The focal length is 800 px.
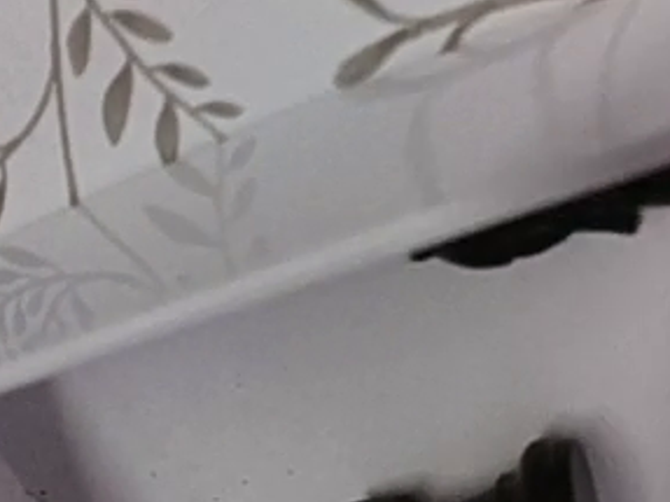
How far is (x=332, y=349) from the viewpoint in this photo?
85 mm

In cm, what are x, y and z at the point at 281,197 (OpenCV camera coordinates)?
(-0.5, -0.5, 6.7)

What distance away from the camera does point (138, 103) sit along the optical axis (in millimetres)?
76

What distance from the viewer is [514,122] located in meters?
0.063

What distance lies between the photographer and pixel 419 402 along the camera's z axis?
0.284 feet

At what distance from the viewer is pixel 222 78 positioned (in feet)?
0.242

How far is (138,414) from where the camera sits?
91mm

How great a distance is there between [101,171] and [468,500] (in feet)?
0.183

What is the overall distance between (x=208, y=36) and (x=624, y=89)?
0.038 metres

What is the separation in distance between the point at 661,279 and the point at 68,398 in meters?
0.069

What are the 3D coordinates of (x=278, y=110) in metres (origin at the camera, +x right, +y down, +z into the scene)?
(-0.005, -0.013, 0.074)

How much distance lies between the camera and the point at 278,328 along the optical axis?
0.084m

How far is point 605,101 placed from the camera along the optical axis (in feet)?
0.203

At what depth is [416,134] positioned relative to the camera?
66 mm

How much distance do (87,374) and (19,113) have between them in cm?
3.1

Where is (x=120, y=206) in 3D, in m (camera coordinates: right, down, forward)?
(-0.021, -0.004, 0.077)

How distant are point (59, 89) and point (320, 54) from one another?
0.088ft

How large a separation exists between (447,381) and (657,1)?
1.78 inches
